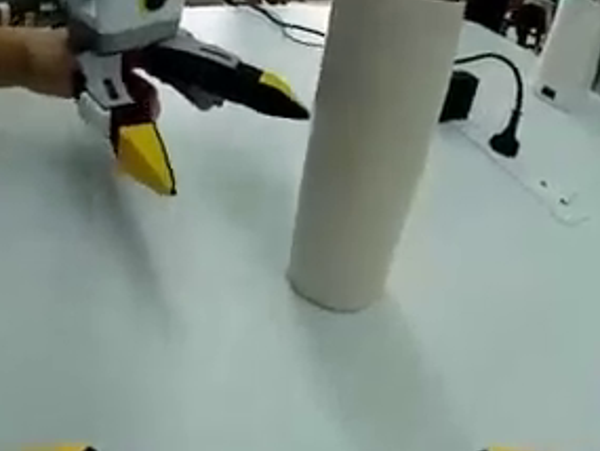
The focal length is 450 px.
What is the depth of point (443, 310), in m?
0.289
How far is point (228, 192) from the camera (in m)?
0.355
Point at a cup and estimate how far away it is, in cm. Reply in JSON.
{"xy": [367, 123], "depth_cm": 19.5}
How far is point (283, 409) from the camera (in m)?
0.228
